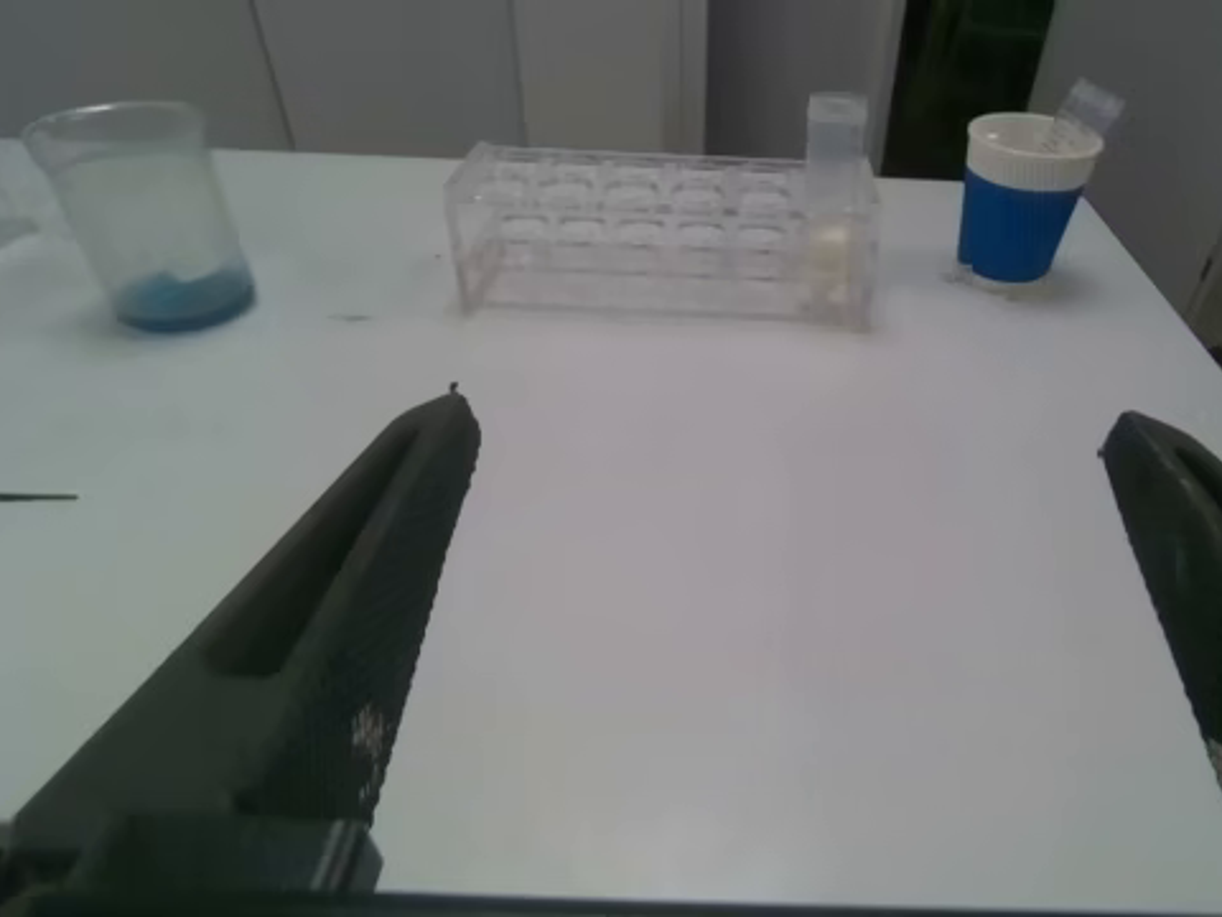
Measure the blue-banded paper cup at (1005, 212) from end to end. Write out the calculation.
Physical size ≈ 10.3 cm
Edge pixels: (981, 275), (1043, 116)
Apparent size = sqrt((1043 - 981)^2 + (275 - 116)^2) = 171 px
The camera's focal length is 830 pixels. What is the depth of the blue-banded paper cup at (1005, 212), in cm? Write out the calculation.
Depth = focal length * physical size / apparent size = 830 * 10.3 / 171 = 50.0 cm
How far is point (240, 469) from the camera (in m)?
0.372
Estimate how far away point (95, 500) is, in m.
0.354
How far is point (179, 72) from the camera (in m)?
1.277
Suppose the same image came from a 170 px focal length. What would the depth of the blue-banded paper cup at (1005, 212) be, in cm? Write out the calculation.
Depth = focal length * physical size / apparent size = 170 * 10.3 / 171 = 10.2 cm
